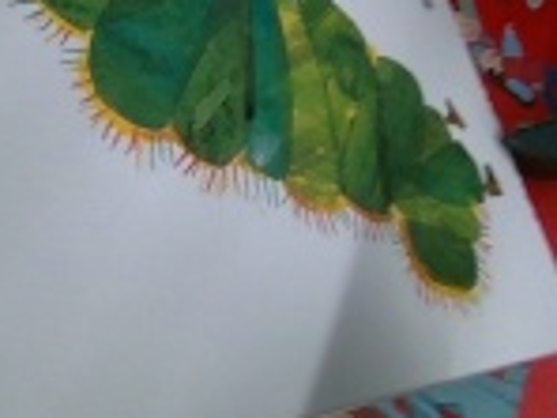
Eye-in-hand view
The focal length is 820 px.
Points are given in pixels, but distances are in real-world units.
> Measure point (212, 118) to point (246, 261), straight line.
approx. 0.8 inches
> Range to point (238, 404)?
approx. 3.8 inches
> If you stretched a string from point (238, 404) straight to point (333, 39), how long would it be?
approx. 2.5 inches
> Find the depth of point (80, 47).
approx. 3.5 inches
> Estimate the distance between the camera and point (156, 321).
approx. 3.7 inches
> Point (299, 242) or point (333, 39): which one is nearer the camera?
point (299, 242)
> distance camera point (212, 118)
approx. 4.0 inches
